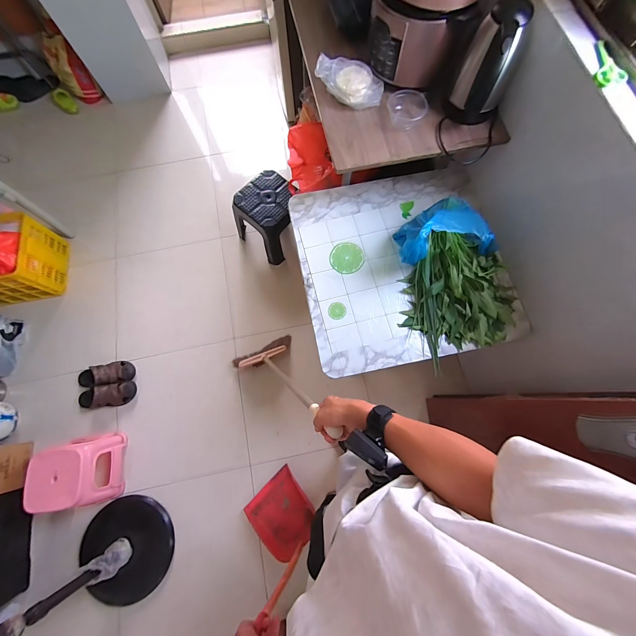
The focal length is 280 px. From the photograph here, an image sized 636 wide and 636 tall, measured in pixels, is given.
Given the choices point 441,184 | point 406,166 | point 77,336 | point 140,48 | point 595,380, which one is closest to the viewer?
point 595,380

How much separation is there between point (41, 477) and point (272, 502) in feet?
2.878

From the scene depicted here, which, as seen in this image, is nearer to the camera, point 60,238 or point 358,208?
point 358,208

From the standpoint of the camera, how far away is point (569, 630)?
0.144m

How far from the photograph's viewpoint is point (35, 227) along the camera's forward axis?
1440 mm

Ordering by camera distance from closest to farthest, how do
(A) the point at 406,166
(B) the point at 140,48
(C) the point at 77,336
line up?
(A) the point at 406,166 < (C) the point at 77,336 < (B) the point at 140,48

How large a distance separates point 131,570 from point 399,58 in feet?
7.132

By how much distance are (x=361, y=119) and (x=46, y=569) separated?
2148mm

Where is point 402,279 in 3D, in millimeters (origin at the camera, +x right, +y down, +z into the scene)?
(279, -128, 937)

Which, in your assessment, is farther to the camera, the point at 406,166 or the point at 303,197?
the point at 406,166

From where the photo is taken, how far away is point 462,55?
2.417 ft

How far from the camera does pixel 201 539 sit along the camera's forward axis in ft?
4.116

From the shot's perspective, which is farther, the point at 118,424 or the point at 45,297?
the point at 45,297

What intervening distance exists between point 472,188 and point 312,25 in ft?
2.537

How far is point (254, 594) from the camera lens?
1.233 m

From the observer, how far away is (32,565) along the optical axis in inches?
47.01

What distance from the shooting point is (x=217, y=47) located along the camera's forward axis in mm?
1954

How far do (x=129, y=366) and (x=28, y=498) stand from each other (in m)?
0.569

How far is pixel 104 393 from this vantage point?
1309mm

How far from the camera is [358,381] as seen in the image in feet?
4.459

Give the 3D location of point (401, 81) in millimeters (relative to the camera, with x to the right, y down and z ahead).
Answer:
(245, -690, 827)

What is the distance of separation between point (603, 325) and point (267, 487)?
50.23 inches

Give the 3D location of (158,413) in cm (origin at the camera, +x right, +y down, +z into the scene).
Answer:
(-78.6, 47.2, 139.6)
